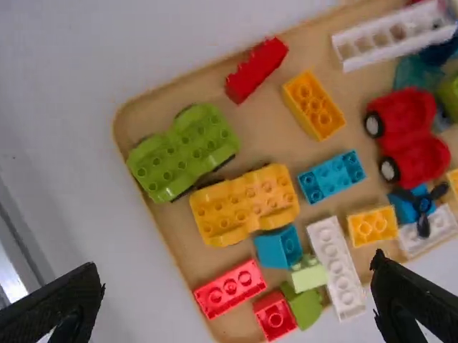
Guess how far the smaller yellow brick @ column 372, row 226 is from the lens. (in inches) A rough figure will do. 11 in.
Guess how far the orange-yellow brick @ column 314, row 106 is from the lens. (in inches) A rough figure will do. 11 in.
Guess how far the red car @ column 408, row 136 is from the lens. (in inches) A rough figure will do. 11 in.
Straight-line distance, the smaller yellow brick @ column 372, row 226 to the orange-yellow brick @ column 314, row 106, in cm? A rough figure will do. 13 cm.
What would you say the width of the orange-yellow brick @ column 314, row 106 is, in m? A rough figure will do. 0.04 m.
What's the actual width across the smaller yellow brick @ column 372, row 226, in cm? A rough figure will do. 3 cm.
